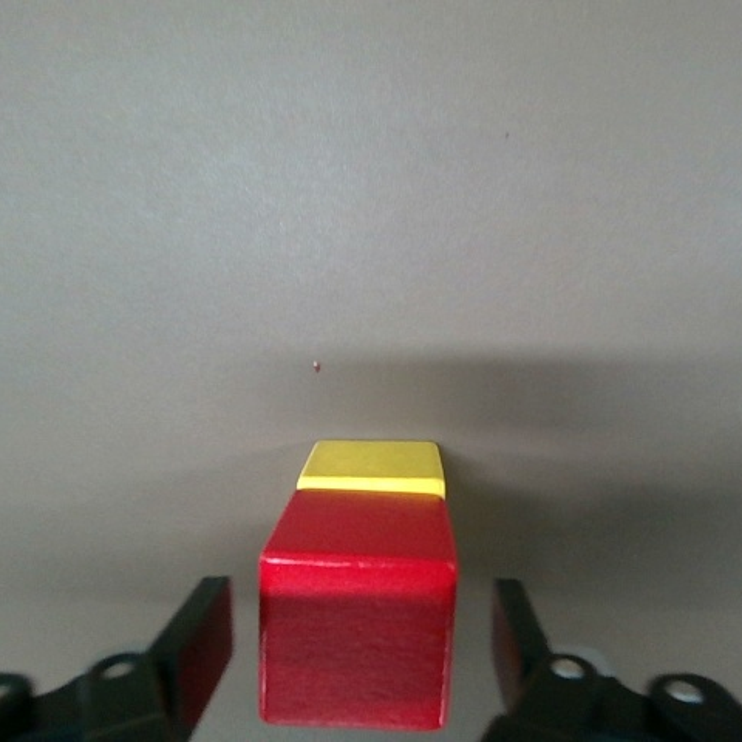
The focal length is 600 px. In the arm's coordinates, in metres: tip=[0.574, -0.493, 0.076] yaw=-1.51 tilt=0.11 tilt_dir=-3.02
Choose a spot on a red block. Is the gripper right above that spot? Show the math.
Red block: pixel (357, 565)
Where the gripper would land: (361, 604)
Gap right in the image ≈ 0.001 m
Gap up in the image ≈ 0.021 m
Image right, in the arm's axes = (cos(yaw), sin(yaw)) = (cos(-1.51), sin(-1.51)) = (0.061, -0.998)
Image up, in the arm's axes = (-sin(yaw), cos(yaw)) = (0.998, 0.061)
Move = gap right * image right + gap up * image up = 0.001 * (0.061, -0.998) + 0.021 * (0.998, 0.061) = (0.021, 0.000) m
Goal = tip + move = (0.574, -0.493) + (0.021, 0.000) = (0.595, -0.493) m
Length of the move = sqrt(0.021^2 + 0.000^2) = 0.021 m
Lined up (within 0.02 m)? 0.021 >= 0.02, so no
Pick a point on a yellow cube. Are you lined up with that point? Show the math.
Yellow cube: pixel (405, 467)
Where the gripper would land: (361, 604)
Gap right in the image ≈ 0.013 m
Gap up in the image ≈ 0.020 m
Image right, in the arm's axes = (cos(yaw), sin(yaw)) = (cos(-1.51), sin(-1.51)) = (0.061, -0.998)
Image up, in the arm's axes = (-sin(yaw), cos(yaw)) = (0.998, 0.061)
Move = gap right * image right + gap up * image up = 0.013 * (0.061, -0.998) + 0.020 * (0.998, 0.061) = (0.021, -0.012) m
Goal = tip + move = (0.574, -0.493) + (0.021, -0.012) = (0.595, -0.505) m
Length of the move = sqrt(0.021^2 + (-0.012)^2) = 0.024 m
Lined up (within 0.02 m)? 0.024 >= 0.02, so no
